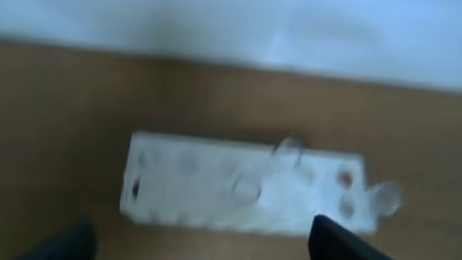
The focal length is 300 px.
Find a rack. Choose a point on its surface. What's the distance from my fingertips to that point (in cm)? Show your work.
Where the fingertips would meet: at (201, 233), depth ≈ 9.7 cm
Rack: at (188, 197), depth ≈ 21.6 cm
Ahead = object depth − fingertip depth = 21.6 − 9.7 = 11.9 cm
Right of the fingertips ≈ -1.0 cm
Down from the fingertips ≈ 1.8 cm
Straight-line distance = √(ahead² + right² + down²) = √(11.9² + (-1.0)² + 1.8²) = 12.1 cm
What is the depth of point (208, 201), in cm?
21.6
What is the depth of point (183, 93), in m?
0.346
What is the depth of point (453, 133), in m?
0.362
